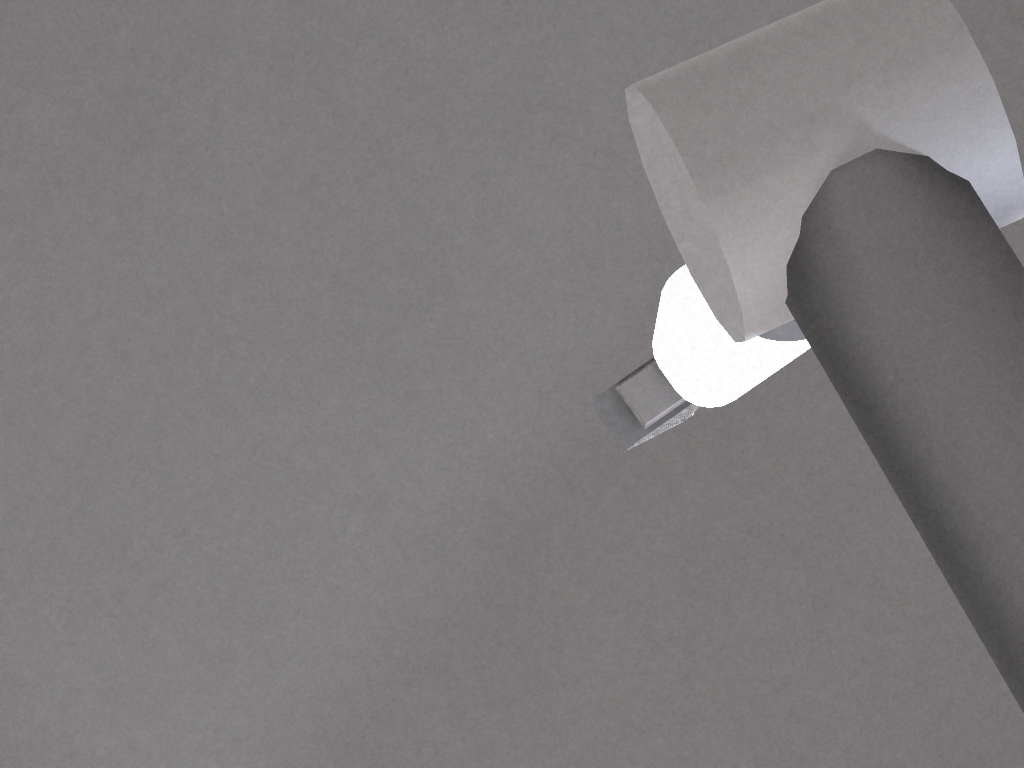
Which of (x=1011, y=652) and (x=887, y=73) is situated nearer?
(x=1011, y=652)

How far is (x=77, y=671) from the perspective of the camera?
6.288ft

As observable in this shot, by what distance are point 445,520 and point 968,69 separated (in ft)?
3.94

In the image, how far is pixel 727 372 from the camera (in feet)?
2.93

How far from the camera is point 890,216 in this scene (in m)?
0.74

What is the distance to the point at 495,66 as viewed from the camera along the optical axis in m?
1.99

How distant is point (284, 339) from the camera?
1956 mm

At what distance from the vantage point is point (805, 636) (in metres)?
1.92

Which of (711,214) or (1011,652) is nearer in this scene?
(1011,652)

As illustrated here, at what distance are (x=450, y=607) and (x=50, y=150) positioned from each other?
0.34m

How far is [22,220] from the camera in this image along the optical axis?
6.468 ft

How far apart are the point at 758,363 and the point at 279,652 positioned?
1.04m

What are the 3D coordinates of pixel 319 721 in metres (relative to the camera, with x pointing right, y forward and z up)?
(-0.105, 1.910, -0.184)

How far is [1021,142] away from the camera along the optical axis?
6.490 ft

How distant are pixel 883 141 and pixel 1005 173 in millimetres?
30

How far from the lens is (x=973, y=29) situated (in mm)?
1993

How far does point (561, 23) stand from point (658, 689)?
0.38 m

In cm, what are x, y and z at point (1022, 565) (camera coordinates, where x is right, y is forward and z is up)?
(10.1, 69.6, -3.6)

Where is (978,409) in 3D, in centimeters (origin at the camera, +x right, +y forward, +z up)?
(9.5, 71.1, -0.5)

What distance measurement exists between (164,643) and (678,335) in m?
1.07
